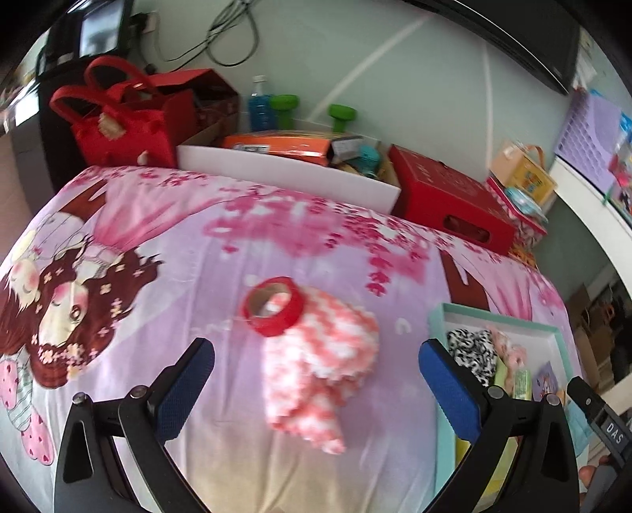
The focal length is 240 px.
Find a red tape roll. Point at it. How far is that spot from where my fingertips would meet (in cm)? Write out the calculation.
Where the fingertips would meet: pixel (314, 334), depth ≈ 13.1 cm
Red tape roll: pixel (271, 324), depth ≈ 17.9 cm
Forward = object depth - fingertip depth = 17.9 - 13.1 = 4.8 cm
Right of the fingertips ≈ -3.3 cm
Down from the fingertips ≈ 0.6 cm
Distance = sqrt(forward^2 + right^2 + down^2) = sqrt(4.8^2 + (-3.3)^2 + 0.6^2) = 5.9 cm
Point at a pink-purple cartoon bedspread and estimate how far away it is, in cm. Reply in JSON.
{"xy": [137, 262], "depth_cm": 21.3}
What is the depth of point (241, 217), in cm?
29.3
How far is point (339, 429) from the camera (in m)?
0.14
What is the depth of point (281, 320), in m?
0.18
